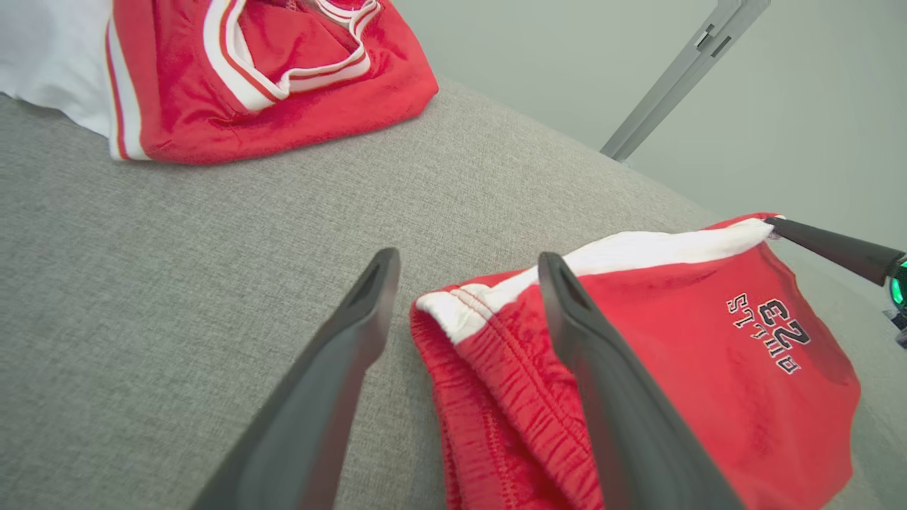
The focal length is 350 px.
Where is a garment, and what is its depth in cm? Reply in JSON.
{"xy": [253, 78], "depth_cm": 16.5}
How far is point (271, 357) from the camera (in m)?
0.12
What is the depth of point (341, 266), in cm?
15.4
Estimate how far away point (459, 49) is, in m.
0.57
